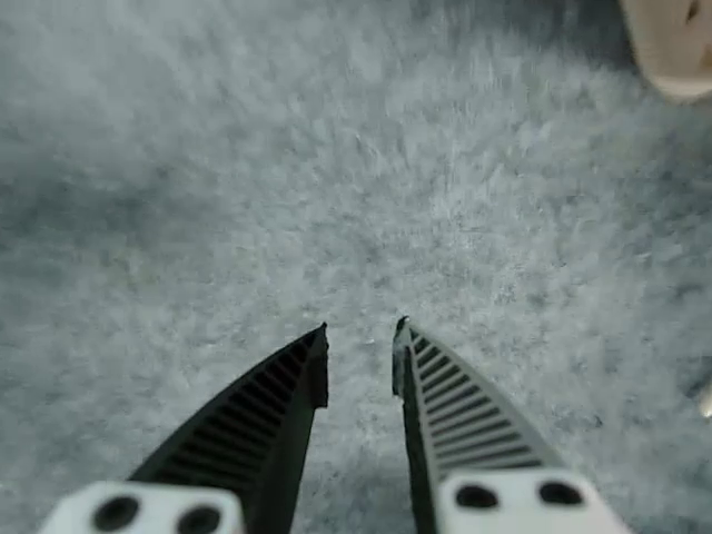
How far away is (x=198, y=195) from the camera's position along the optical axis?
0.204 metres

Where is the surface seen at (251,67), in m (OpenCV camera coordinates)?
(-0.039, -0.076, 0.191)

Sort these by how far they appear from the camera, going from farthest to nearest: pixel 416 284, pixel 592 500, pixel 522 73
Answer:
pixel 416 284 → pixel 522 73 → pixel 592 500

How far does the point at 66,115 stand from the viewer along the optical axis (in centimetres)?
20.1

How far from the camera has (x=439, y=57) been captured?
0.605 ft

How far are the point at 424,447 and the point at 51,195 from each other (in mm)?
194

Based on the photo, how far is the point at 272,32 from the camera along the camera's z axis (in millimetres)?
187

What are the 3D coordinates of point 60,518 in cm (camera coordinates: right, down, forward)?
(-4.0, 3.4, 6.9)

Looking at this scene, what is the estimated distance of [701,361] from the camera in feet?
0.675

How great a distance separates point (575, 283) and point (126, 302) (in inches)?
7.43

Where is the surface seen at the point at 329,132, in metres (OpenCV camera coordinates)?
(-0.010, -0.052, 0.194)

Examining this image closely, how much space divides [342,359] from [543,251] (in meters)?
0.095

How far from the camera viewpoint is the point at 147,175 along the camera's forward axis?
0.670ft

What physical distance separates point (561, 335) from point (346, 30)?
147mm

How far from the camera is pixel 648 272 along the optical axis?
19.8cm

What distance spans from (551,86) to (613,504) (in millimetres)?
182

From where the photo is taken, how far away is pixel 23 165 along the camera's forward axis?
0.207 m

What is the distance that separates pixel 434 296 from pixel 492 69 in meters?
0.089

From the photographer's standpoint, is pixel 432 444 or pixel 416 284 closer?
pixel 432 444

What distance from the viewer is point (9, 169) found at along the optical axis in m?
0.207

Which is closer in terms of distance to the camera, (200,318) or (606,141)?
(606,141)

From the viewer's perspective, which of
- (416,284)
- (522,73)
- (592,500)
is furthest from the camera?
(416,284)
